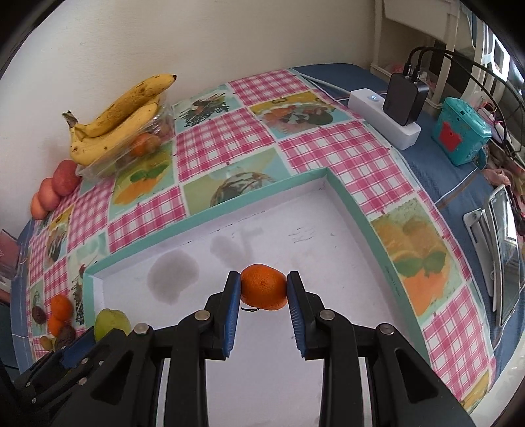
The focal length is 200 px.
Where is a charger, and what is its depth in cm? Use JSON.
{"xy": [390, 112], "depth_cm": 19.3}
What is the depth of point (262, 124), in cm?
24.6
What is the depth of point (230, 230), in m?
0.189
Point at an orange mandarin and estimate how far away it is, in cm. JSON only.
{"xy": [264, 291], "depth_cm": 11.2}
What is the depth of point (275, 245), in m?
0.177
